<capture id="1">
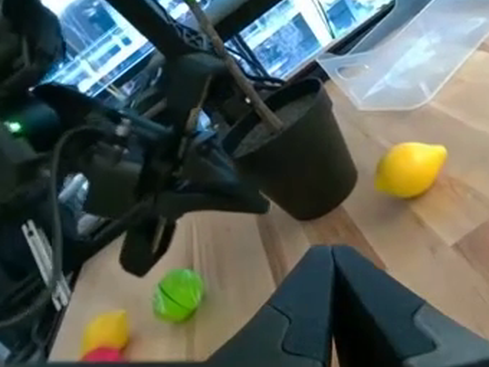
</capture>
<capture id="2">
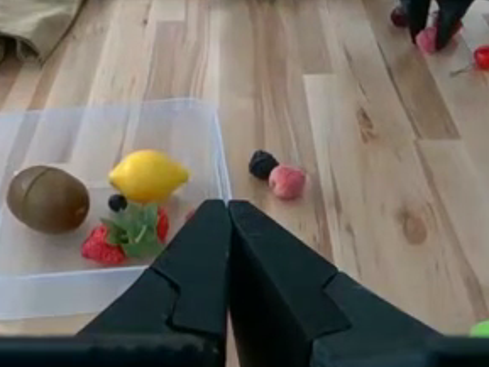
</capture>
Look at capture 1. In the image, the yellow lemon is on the right.
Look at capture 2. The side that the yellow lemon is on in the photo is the left.
